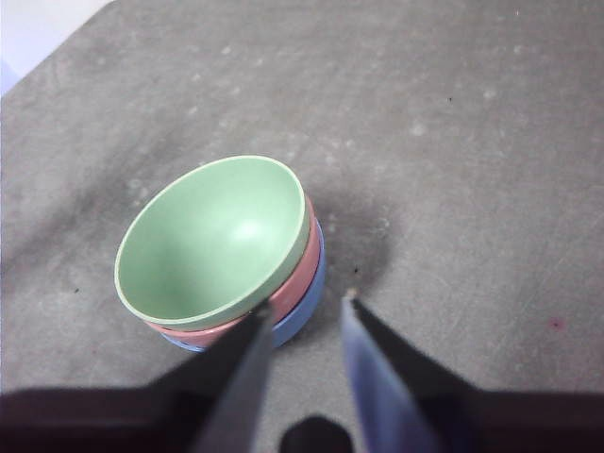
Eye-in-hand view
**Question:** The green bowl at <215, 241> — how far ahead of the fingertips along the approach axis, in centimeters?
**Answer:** Around 23.6 centimeters to go.

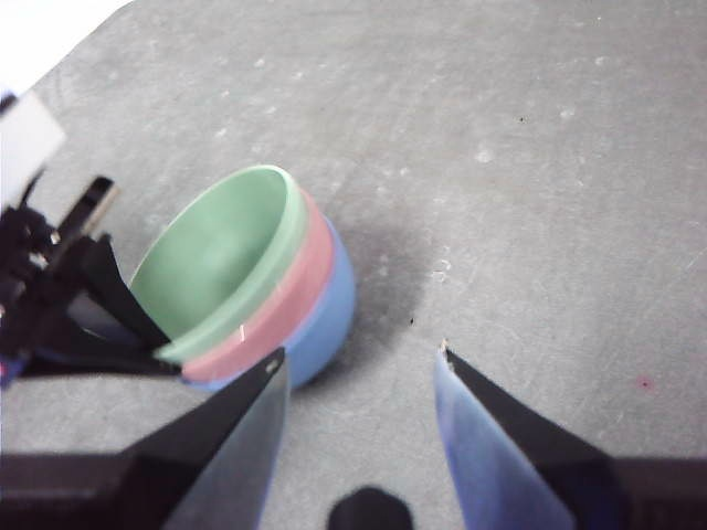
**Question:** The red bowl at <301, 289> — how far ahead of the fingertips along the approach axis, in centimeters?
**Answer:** Around 14.8 centimeters to go.

